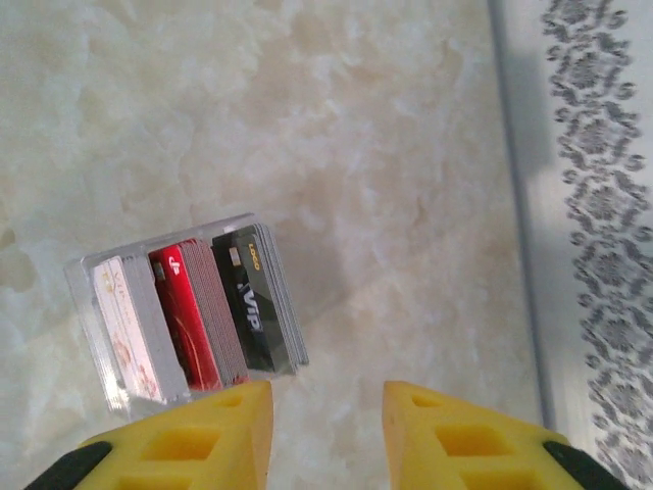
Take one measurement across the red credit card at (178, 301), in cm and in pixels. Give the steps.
Actual span ≈ 8.6 cm
Endpoints: (162, 249), (206, 389)
Span in the image = √((206 − 162)² + (389 − 249)²) = 147 px
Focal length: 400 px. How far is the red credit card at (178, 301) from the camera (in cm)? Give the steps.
Distance from the camera = focal length × actual span ÷ span in the image = 400 × 8.6 ÷ 147 = 23.4 cm
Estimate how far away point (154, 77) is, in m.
0.285
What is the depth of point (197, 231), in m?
0.279
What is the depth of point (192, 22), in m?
0.296
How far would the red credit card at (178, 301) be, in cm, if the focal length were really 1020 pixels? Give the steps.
Distance from the camera = focal length × actual span ÷ span in the image = 1020 × 8.6 ÷ 147 = 59.7 cm
